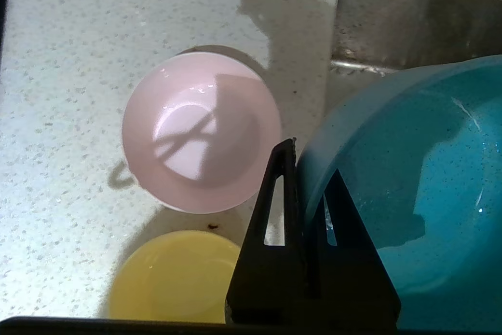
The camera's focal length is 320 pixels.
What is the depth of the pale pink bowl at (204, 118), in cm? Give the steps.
Real size ≈ 12.1 cm
Opposite edges: (166, 205), (231, 58)
Size in pixels = √((231 - 166)² + (205 - 58)²) = 161 px
Depth = focal length · real size / size in pixels = 320 · 12.1 / 161 = 24.0 cm
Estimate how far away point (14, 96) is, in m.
0.243
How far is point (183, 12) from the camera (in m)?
0.267
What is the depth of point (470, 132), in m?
0.146
